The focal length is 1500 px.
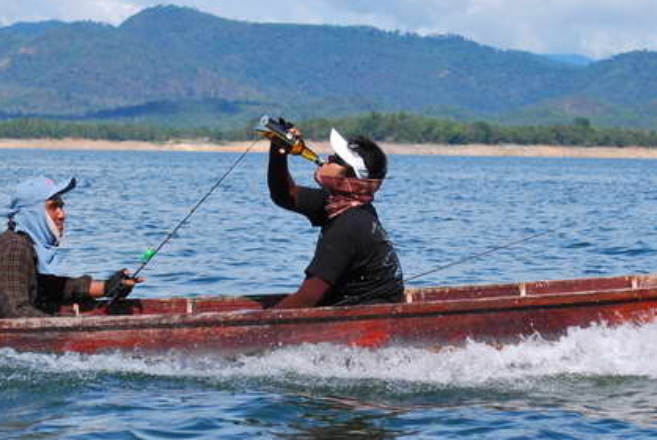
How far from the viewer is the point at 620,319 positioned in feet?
45.3

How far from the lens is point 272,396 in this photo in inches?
513

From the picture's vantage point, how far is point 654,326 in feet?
45.6

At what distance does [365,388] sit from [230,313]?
1410mm

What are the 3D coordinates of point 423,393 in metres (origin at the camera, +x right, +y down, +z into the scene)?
(0.84, 1.53, 13.26)

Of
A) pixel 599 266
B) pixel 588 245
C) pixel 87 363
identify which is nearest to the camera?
pixel 87 363

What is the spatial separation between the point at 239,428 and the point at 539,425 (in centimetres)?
243

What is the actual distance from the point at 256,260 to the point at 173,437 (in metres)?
17.8

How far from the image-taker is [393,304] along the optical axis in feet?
44.2

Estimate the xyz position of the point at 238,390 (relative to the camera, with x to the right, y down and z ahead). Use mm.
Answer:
(-806, 1520, 13362)

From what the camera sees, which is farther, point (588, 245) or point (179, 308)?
point (588, 245)

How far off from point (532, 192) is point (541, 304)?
61.0 m

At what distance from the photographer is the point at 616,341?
13927 millimetres

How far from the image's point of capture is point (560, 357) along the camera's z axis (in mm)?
13914

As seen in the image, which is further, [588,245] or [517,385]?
[588,245]

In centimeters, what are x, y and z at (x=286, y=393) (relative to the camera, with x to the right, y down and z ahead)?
(-37, 152, 1316)

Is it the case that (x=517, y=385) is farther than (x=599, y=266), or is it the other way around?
(x=599, y=266)

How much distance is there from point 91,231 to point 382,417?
25854mm

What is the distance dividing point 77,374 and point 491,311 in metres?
3.78

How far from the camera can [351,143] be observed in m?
13.5

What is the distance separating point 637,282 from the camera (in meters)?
14.8

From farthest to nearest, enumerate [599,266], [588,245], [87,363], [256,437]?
1. [588,245]
2. [599,266]
3. [87,363]
4. [256,437]

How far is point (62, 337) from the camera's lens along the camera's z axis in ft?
44.3
